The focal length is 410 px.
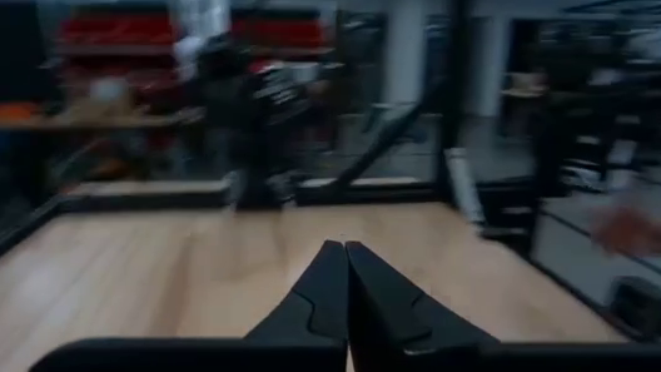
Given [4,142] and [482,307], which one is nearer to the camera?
[482,307]

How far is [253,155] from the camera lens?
0.750 m

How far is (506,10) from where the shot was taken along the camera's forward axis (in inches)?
179.65

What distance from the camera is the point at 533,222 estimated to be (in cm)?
91.1

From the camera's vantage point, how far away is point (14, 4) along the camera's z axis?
2.854 metres

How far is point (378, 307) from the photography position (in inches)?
2.79

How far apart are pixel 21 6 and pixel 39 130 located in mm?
945

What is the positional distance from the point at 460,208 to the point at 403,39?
3983 millimetres

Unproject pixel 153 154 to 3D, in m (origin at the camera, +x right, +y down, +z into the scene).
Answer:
(-1.482, -0.260, 3.322)

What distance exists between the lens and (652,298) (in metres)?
0.404

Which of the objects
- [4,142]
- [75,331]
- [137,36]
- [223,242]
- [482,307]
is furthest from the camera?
[137,36]

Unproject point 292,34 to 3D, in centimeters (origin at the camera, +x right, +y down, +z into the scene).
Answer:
(-36.0, -140.3, 377.2)

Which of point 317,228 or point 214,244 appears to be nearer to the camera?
point 214,244

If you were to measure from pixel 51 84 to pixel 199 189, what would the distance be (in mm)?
2936

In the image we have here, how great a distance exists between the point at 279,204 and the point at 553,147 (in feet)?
1.864

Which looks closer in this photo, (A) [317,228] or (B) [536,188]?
(A) [317,228]

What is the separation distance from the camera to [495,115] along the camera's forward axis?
15.881 ft

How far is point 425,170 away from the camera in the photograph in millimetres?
992

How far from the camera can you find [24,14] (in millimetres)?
2896

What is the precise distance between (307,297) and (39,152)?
3.517m

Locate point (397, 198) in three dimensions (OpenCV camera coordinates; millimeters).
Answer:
(141, 27, 870)

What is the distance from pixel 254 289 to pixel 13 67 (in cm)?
345.1

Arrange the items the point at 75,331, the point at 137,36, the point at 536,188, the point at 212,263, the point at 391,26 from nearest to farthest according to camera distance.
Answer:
1. the point at 75,331
2. the point at 212,263
3. the point at 536,188
4. the point at 137,36
5. the point at 391,26
